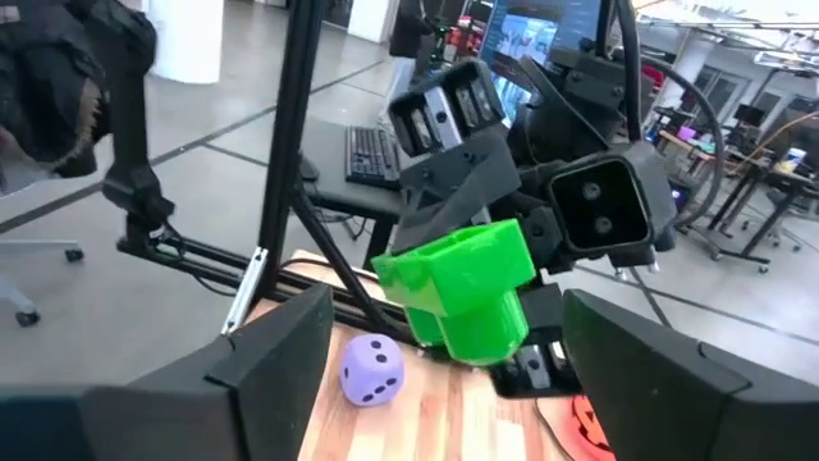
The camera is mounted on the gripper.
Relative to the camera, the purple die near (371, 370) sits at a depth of 60 cm.
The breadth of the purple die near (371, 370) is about 10 cm.
